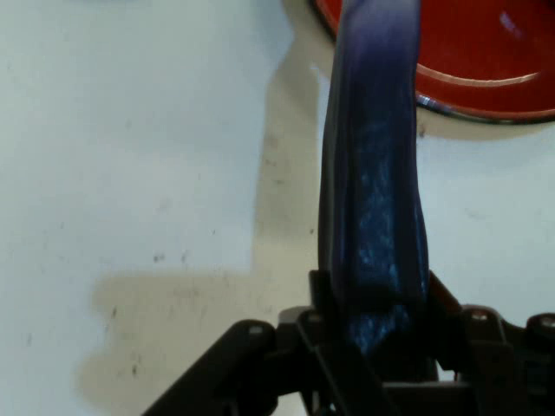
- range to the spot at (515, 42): 32.6cm
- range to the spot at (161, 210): 31.6cm
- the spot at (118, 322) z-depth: 30.9cm
